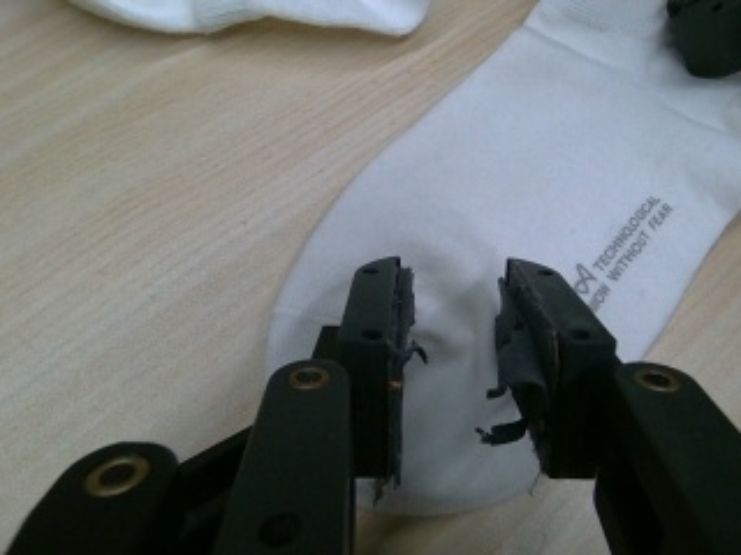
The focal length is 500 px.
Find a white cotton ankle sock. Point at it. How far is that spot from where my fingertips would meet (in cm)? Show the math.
Where the fingertips would meet: at (455, 306), depth: about 11.2 cm
White cotton ankle sock: at (582, 167), depth: about 13.6 cm
Forward = object depth - fingertip depth = 13.6 - 11.2 = 2.4 cm
Right of the fingertips: about 3.7 cm
Down from the fingertips: about -3.6 cm
Straight-line distance = sqrt(forward^2 + right^2 + down^2) = sqrt(2.4^2 + 3.7^2 + (-3.6)^2) = 5.7 cm
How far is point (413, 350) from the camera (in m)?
0.091
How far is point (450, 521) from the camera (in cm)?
10.0
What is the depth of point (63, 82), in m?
0.127
